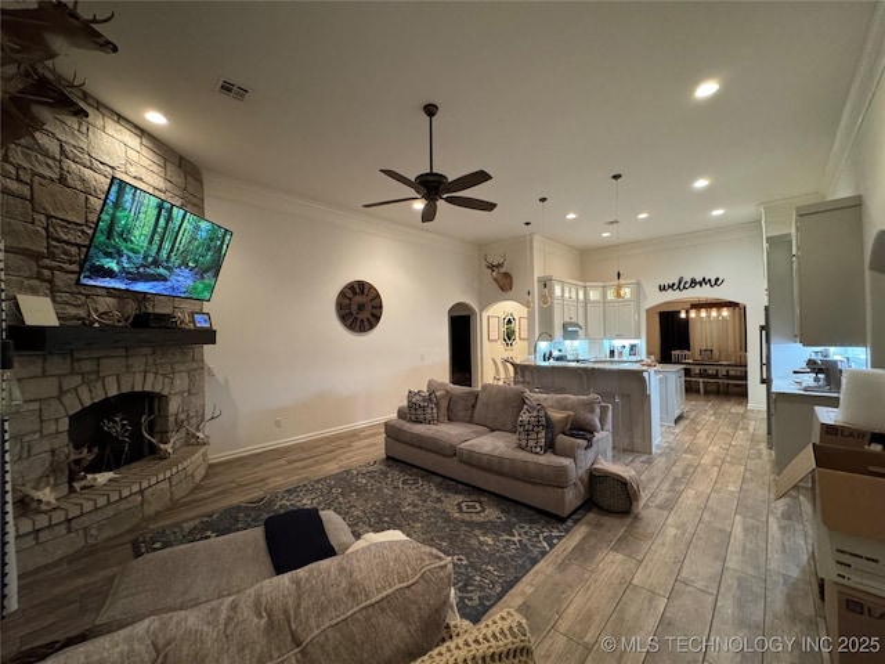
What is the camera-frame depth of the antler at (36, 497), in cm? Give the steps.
Edges: (20, 499), (56, 498)
Real size across the line of sight ≈ 26.4 cm
Apparent size = √((56 - 20)² + (499 - 498)²) = 36 px
Focal length ≈ 350 px
Depth = focal length · real size / apparent size = 350 · 26.4 / 36 = 256.7 cm
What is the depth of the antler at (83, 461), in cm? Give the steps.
Edges: (92, 444), (70, 482)
Real size across the line of sight ≈ 35.9 cm
Apparent size = √((92 - 70)² + (482 - 444)²) = 44 px
Depth = focal length · real size / apparent size = 350 · 35.9 / 44 = 285.6 cm
